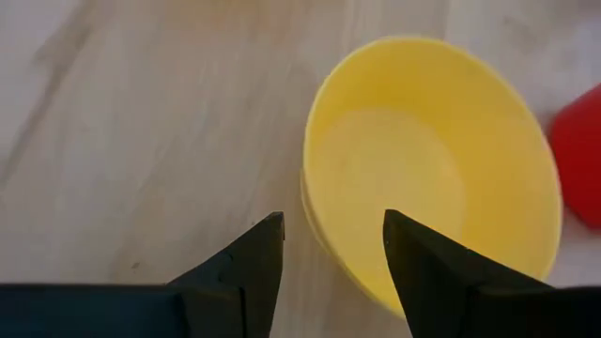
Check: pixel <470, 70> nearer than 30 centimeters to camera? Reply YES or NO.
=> YES
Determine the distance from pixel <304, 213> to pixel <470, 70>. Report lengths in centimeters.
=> 10.4 centimeters
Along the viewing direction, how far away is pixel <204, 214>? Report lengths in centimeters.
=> 13.3 centimeters
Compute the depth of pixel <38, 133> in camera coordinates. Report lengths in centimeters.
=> 12.2 centimeters
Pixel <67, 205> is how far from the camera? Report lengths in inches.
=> 4.7 inches
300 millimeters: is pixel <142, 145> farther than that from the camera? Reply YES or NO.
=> NO
